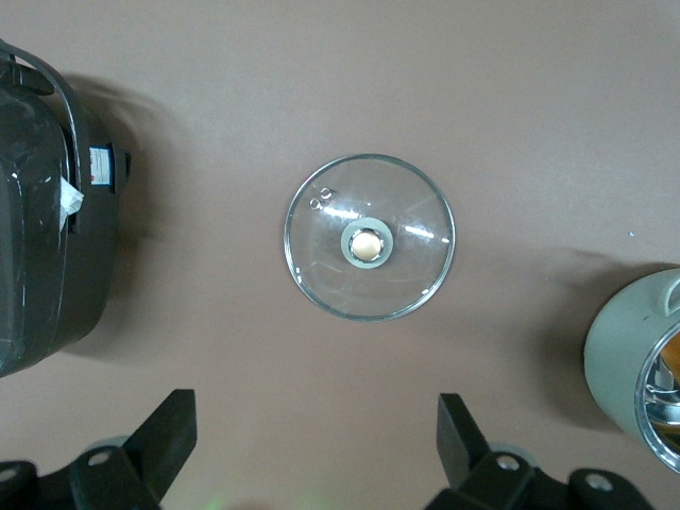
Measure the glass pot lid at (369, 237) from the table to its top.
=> 56 mm.
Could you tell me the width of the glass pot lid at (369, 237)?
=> 239 mm.
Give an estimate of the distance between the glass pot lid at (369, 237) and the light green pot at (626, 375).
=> 348 mm.
